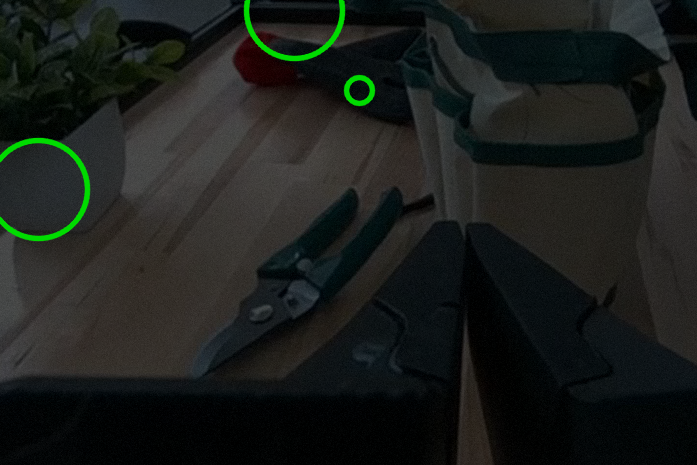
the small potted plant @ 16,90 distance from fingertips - 11.7 inches
